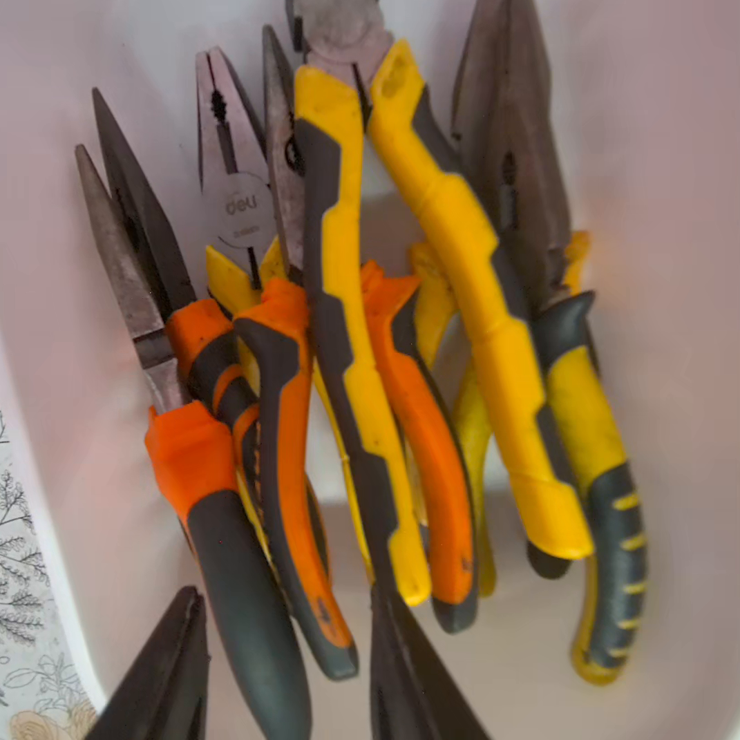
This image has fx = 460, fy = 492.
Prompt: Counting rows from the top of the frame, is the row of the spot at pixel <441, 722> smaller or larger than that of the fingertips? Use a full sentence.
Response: The row number is larger for the spot at pixel <441, 722>.

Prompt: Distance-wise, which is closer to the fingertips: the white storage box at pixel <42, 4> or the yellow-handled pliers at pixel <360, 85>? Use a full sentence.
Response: Of the white storage box and the yellow-handled pliers at pixel <360, 85>, the one the claw is nearest to is the yellow-handled pliers.

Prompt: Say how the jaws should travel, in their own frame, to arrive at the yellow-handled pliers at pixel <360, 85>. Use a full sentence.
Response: The fingertips will meet the yellow-handled pliers at pixel <360, 85> after a gripper-frame move of 15 mm to the right, 89 mm up and 69 mm forward.

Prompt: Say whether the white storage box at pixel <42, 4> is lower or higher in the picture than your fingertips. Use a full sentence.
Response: The white storage box at pixel <42, 4> is higher in the picture.

